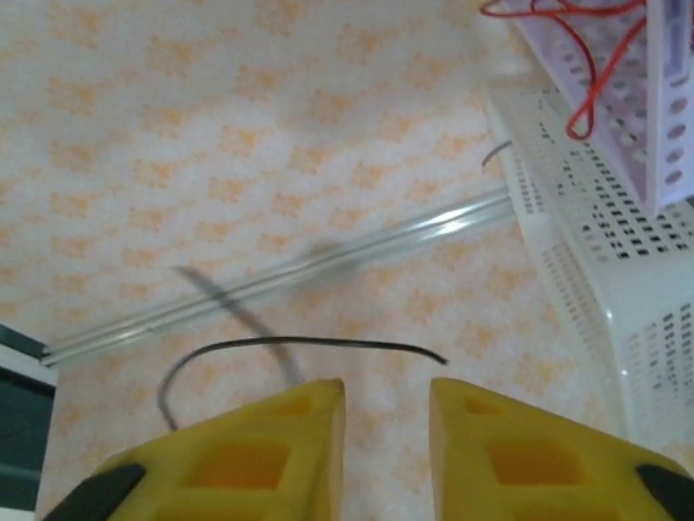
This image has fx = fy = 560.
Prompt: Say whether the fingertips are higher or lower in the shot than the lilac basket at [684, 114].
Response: Lower

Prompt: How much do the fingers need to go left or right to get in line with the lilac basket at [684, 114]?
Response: Right: 122 millimeters

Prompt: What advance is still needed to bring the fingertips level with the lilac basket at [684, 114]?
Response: Approximately 153 millimeters

